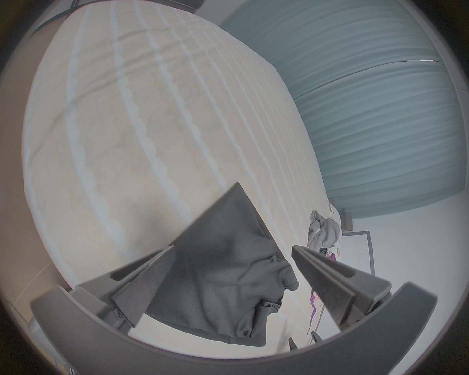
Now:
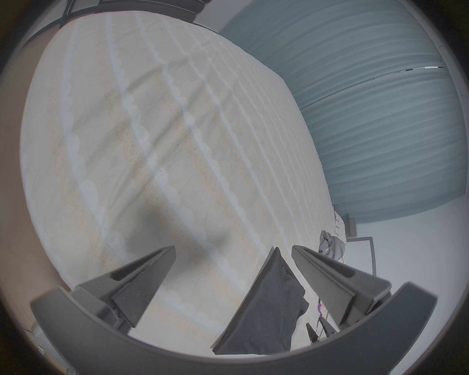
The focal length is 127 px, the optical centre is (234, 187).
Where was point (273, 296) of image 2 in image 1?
[236, 249]
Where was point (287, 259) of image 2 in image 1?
[262, 214]
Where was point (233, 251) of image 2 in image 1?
[176, 158]
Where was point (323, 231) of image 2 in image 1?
[314, 212]
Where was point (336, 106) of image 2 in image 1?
[332, 95]
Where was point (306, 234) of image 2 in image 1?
[291, 201]
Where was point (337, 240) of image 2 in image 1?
[330, 220]
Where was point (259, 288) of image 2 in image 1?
[210, 224]
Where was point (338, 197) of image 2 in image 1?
[334, 190]
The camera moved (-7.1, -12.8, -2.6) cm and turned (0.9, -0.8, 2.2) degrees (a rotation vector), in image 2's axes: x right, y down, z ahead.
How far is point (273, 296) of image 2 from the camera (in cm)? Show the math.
In image 1: (236, 249)
Lens distortion: too large to triangulate
Depth ≈ 20.7 cm
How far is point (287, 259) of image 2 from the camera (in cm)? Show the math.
In image 1: (262, 214)
Lens distortion: too large to triangulate
Depth ≈ 28.4 cm
